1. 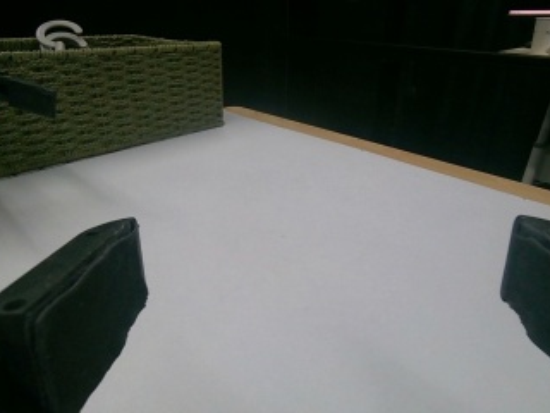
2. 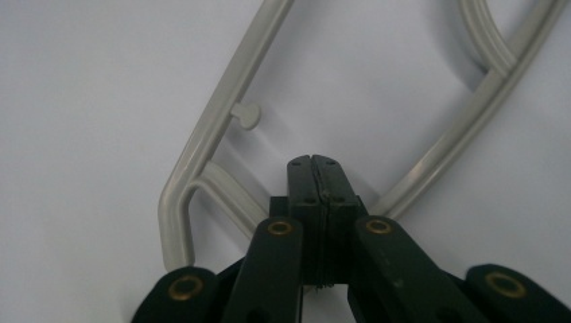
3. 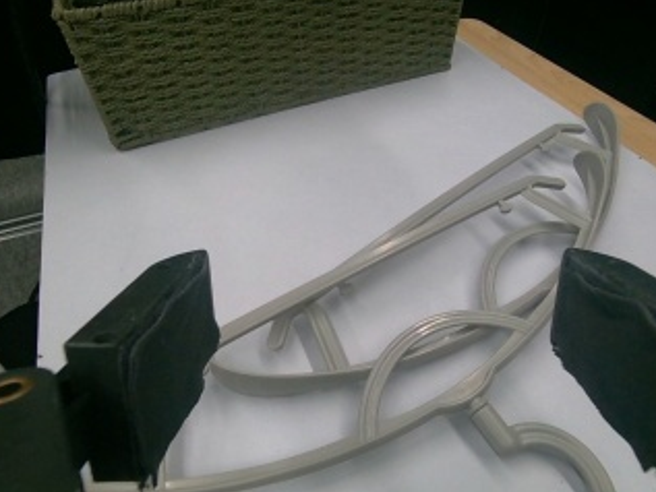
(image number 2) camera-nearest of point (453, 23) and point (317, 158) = point (317, 158)
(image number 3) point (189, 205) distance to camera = 37.1 cm
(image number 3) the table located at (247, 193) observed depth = 37.9 cm
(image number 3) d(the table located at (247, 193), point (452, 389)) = 22.9 cm
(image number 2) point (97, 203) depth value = 12.2 cm
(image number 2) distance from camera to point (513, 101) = 11.1 cm
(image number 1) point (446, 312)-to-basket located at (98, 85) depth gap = 21.8 cm
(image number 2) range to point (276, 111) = 12.2 cm
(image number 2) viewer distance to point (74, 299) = 11.3 cm
